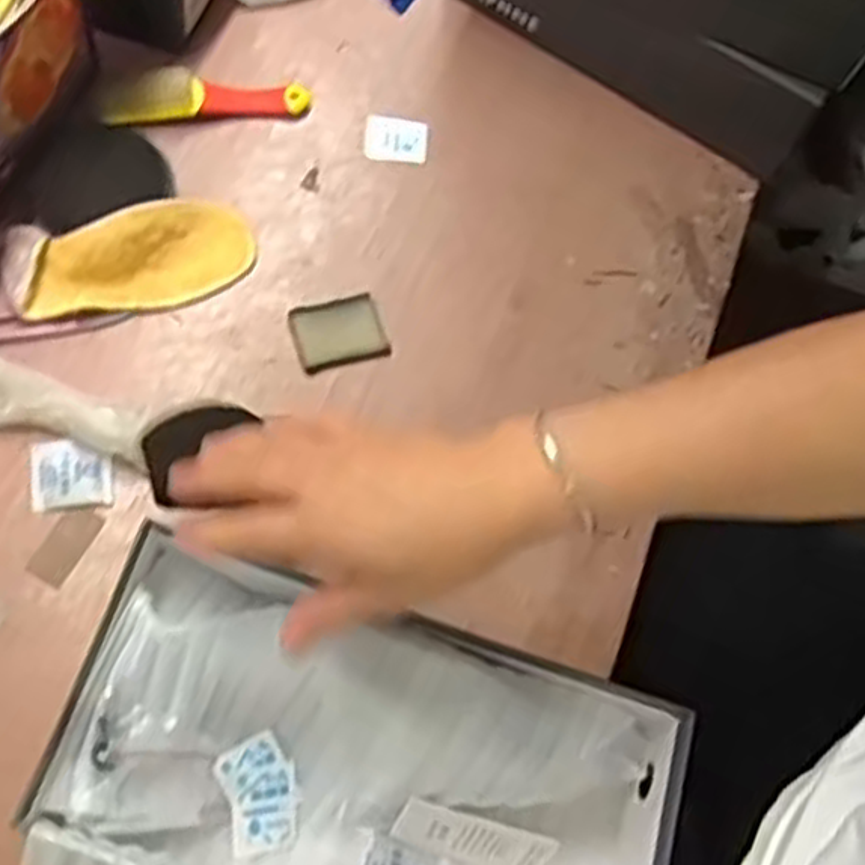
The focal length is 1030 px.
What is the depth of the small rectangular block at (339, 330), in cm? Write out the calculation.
Endpoints: (293, 344), (382, 322)
Physical size ≈ 6.2 cm
Size in pixels = sqrt((382 - 293)^2 + (344 - 322)^2) = 92 px
Depth = focal length * physical size / size in pixels = 1030 * 6.2 / 92 = 69.4 cm
